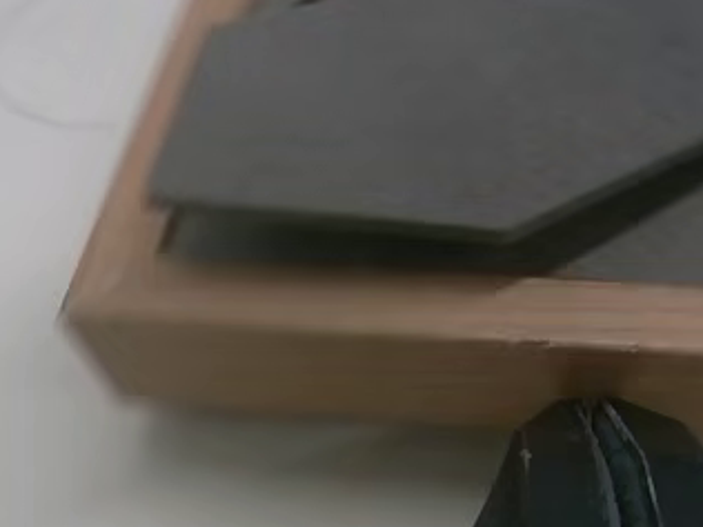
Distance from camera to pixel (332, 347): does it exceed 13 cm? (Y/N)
N

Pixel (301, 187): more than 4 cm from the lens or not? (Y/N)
Y

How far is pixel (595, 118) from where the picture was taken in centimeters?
10.1 cm or so.

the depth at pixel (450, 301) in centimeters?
That's 9.3 cm.

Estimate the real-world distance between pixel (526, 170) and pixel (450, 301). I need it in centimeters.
Around 1.6 cm.

